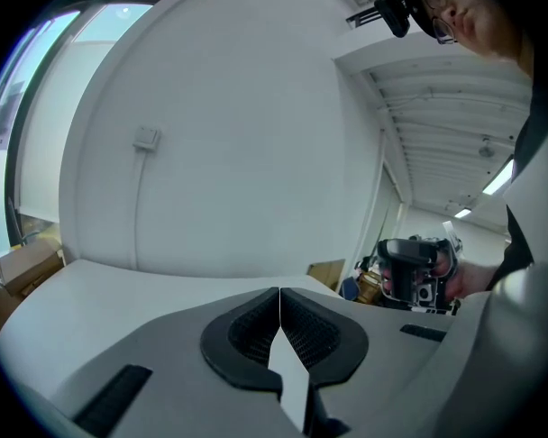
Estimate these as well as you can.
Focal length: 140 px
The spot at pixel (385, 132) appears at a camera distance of 134 centimetres.
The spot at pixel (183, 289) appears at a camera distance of 41 centimetres.
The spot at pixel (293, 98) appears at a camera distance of 61 centimetres.
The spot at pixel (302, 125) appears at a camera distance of 68 centimetres.
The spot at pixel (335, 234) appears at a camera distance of 113 centimetres.
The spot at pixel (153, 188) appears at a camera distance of 41 centimetres.
